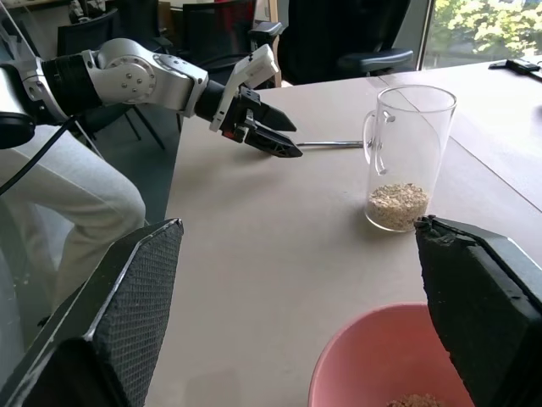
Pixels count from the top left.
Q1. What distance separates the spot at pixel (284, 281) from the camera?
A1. 28.8 centimeters

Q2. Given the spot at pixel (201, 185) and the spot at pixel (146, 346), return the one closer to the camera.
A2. the spot at pixel (146, 346)

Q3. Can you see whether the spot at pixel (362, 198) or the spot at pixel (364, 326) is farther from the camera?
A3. the spot at pixel (362, 198)

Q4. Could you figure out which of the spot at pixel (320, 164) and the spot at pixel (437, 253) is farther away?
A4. the spot at pixel (320, 164)

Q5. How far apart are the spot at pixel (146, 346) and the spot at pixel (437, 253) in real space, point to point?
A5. 7.2 centimeters

